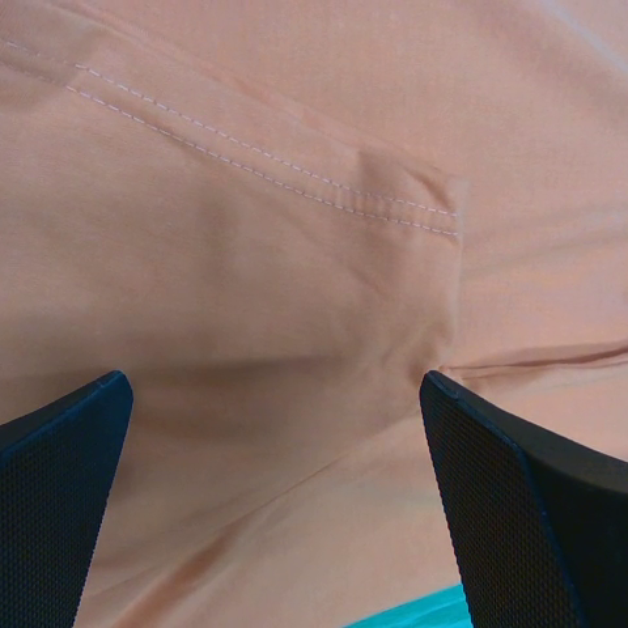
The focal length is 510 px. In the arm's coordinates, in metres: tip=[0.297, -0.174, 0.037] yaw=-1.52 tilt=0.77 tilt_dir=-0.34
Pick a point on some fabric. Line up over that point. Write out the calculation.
Fabric: pixel (268, 208)
Spot straight below the gripper: (250, 365)
Gap right in the image ≈ 0.007 m
Gap up in the image ≈ 0.052 m
Image right, in the arm's axes = (cos(yaw), sin(yaw)) = (cos(-1.52), sin(-1.52)) = (0.051, -0.999)
Image up, in the arm's axes = (-sin(yaw), cos(yaw)) = (0.999, 0.051)
Move = gap right × image right + gap up × image up = 0.007 × (0.051, -0.999) + 0.052 × (0.999, 0.051) = (0.052, -0.004) m
Target = tip + move = (0.297, -0.174) + (0.052, -0.004) = (0.349, -0.178) m
Length of the move = √(0.052² + (-0.004)²) = 0.052 m
Lined up to begin with (within 0.02 m)? 0.052 ≥ 0.02, so no
